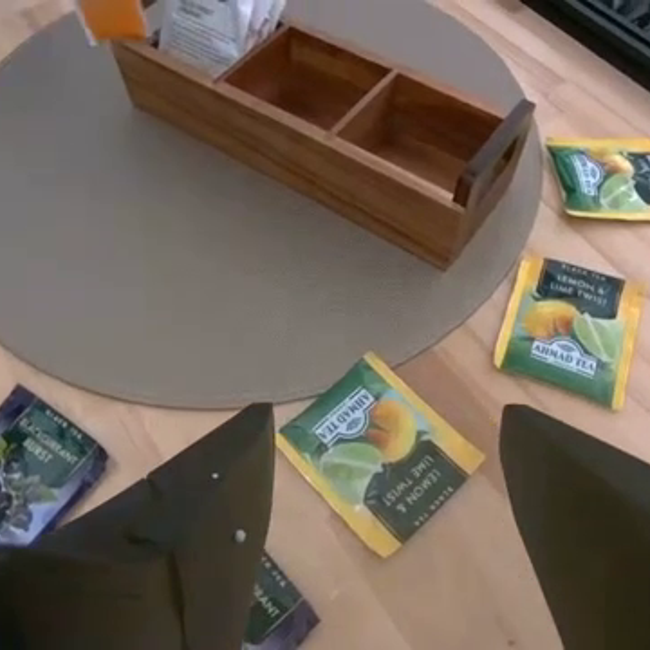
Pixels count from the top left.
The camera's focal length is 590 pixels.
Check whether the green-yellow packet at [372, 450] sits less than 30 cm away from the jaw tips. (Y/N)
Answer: Y
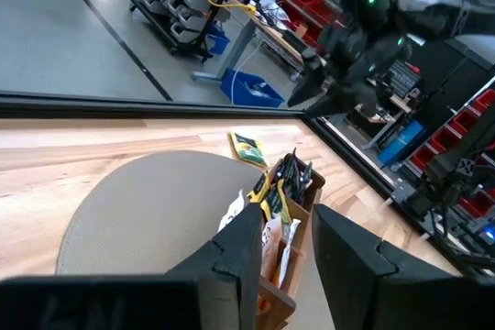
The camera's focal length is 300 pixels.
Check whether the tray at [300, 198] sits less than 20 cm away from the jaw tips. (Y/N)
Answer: N
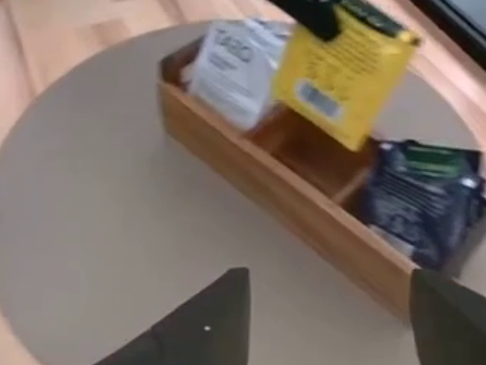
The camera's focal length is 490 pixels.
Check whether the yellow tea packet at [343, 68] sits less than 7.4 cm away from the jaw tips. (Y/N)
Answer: N
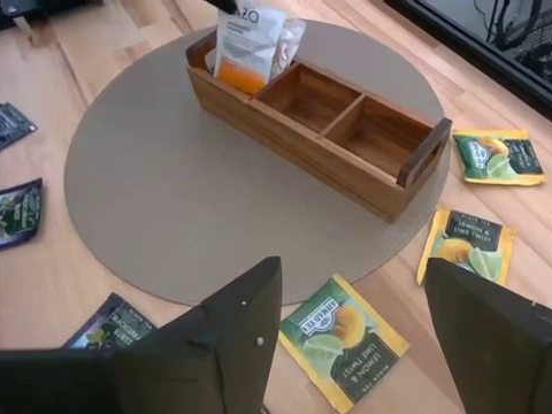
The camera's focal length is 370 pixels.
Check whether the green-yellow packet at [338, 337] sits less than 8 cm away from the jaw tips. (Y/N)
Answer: N
